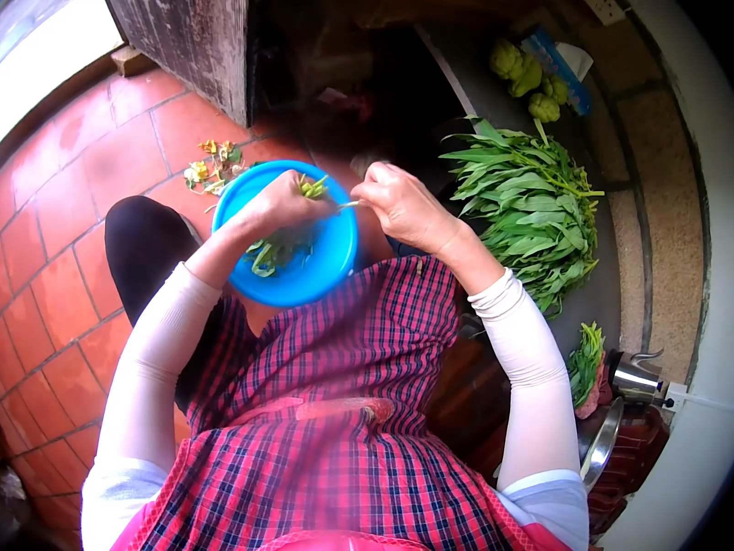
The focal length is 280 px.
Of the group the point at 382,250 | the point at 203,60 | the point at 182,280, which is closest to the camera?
the point at 182,280

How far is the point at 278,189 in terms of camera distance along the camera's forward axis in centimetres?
28.5

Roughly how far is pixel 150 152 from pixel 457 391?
4.233 ft

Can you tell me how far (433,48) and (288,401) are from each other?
1.813ft

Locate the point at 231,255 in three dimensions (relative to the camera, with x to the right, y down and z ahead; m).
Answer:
(-0.141, -0.022, 0.272)

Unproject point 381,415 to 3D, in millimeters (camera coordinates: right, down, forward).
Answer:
(19, 161, 299)

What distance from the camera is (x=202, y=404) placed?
0.989ft

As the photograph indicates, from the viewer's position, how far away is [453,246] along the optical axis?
28.3 cm

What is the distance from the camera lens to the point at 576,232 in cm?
30.0

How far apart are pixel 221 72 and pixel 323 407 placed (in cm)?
63.2

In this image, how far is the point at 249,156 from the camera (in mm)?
688

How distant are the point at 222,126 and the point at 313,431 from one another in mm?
792

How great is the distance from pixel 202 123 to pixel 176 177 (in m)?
0.18

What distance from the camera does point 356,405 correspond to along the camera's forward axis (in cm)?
32.8

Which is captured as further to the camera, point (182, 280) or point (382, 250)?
point (382, 250)

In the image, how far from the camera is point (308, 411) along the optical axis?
31.3cm

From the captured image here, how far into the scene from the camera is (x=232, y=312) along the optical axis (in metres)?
0.38

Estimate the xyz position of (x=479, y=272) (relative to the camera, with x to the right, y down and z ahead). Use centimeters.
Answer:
(11.9, -0.3, 28.2)

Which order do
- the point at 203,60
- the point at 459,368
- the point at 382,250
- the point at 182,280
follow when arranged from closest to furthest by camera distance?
the point at 182,280
the point at 203,60
the point at 382,250
the point at 459,368

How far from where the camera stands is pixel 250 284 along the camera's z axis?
0.52 meters

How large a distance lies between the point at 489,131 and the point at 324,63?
1.626 feet
